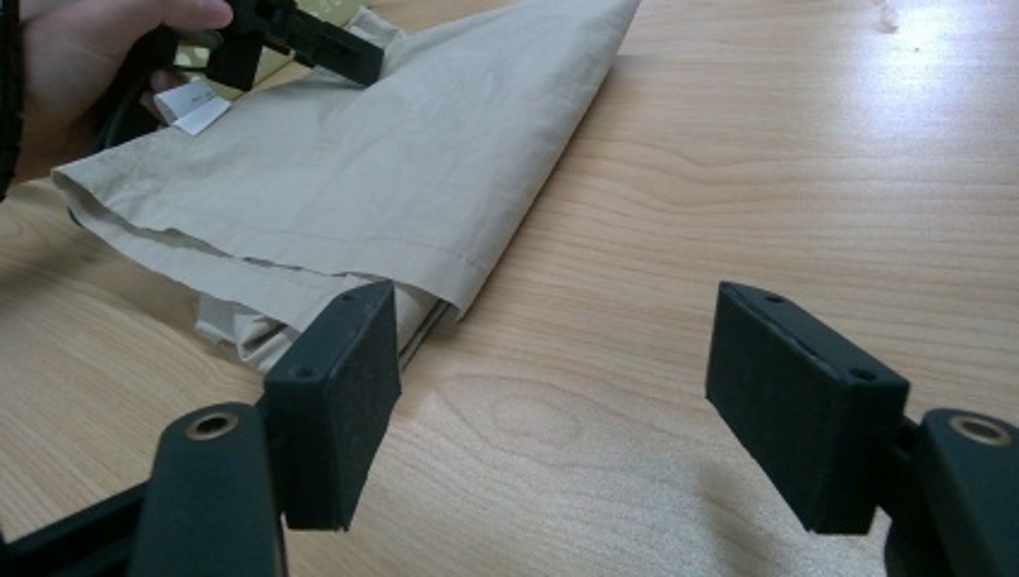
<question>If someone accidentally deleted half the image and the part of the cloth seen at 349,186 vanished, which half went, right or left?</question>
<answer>left</answer>
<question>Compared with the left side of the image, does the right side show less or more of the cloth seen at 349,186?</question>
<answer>less</answer>
